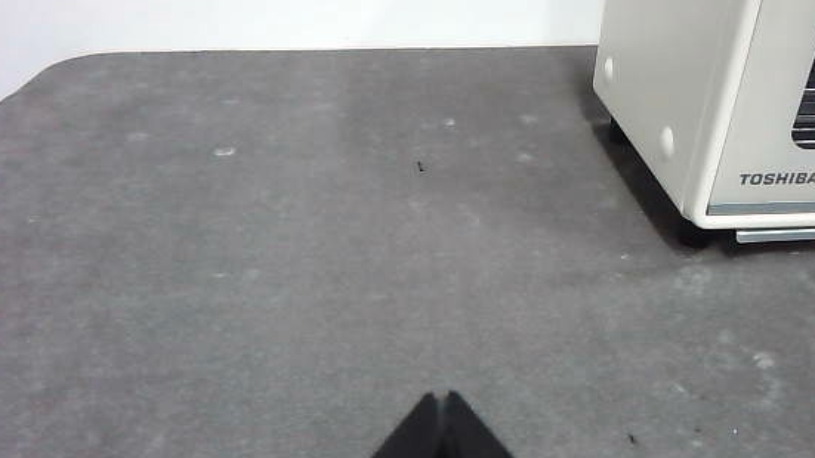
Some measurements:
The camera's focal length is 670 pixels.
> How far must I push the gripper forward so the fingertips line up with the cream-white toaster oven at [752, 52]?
8.5 in.
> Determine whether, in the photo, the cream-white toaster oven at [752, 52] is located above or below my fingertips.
Above.
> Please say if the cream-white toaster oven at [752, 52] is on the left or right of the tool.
Right.
